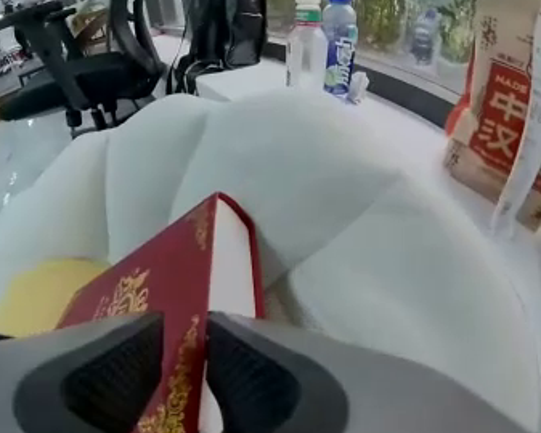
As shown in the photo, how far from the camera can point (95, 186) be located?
1.236 feet

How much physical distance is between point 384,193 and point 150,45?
91.9cm

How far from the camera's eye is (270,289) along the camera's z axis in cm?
20.2

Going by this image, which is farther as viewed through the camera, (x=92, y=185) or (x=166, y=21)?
(x=166, y=21)

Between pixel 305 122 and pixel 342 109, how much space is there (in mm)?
38

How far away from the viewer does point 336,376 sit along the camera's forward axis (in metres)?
0.068

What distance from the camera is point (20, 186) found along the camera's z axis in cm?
75.9

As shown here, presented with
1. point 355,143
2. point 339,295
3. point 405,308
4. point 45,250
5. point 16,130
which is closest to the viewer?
point 405,308

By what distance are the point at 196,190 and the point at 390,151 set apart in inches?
8.32

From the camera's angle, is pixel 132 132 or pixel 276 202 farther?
pixel 132 132

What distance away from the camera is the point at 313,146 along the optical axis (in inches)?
8.11

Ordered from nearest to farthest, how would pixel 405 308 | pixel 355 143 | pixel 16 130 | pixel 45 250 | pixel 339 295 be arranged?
pixel 405 308, pixel 339 295, pixel 355 143, pixel 45 250, pixel 16 130

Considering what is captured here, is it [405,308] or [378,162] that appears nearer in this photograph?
[405,308]

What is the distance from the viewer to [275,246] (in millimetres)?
206

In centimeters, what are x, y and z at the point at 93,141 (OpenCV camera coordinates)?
(-36.0, -15.7, 39.5)

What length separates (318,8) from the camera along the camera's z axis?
33.2 centimetres

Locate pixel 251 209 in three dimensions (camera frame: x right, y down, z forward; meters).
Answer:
(-0.018, -0.007, 0.228)

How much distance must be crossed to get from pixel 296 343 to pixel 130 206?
0.371 meters

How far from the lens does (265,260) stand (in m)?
0.209

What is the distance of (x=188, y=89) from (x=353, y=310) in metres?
0.666

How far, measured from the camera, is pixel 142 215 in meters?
0.350

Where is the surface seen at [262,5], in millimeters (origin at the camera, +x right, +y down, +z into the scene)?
(19, -593, 558)

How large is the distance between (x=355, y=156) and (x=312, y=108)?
68 millimetres
